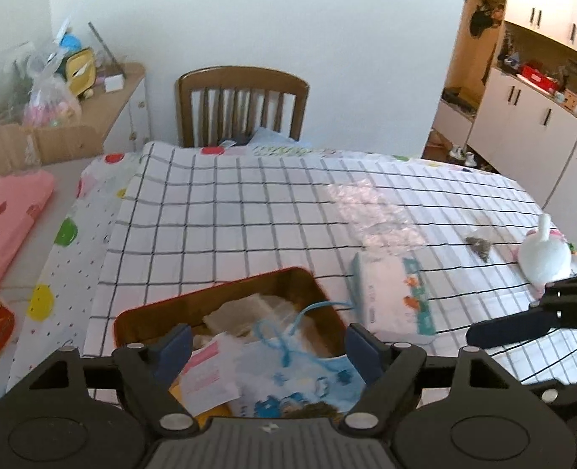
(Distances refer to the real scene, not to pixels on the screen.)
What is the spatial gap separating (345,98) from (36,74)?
1119 millimetres

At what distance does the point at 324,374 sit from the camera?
0.217 meters

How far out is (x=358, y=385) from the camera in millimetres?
211

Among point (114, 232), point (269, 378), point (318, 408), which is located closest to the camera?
point (318, 408)

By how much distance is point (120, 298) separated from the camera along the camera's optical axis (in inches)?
12.03

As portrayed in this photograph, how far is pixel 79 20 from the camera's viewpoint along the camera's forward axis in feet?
2.388

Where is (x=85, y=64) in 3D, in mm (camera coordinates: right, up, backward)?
(-567, 501, -667)

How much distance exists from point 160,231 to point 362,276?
0.259m

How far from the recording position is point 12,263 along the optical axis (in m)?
0.305

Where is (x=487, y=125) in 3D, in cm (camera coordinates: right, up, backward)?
(171.7, 96.1, -221.5)

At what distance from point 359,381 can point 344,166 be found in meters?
0.430

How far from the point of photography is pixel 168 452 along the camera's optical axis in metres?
0.043

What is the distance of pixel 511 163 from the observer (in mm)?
2036

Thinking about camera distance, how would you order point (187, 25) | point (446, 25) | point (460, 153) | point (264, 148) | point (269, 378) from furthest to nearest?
point (460, 153) → point (446, 25) → point (187, 25) → point (264, 148) → point (269, 378)

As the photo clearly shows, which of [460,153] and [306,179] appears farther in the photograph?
[460,153]

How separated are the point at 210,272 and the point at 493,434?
1.103 ft

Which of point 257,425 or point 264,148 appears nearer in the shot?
point 257,425

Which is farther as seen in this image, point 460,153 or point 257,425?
point 460,153

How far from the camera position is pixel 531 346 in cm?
31.7

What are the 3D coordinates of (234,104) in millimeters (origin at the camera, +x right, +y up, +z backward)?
(-190, 480, -1081)

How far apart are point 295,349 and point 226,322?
0.077 m

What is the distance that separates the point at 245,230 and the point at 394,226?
0.727ft

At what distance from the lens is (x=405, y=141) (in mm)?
1437
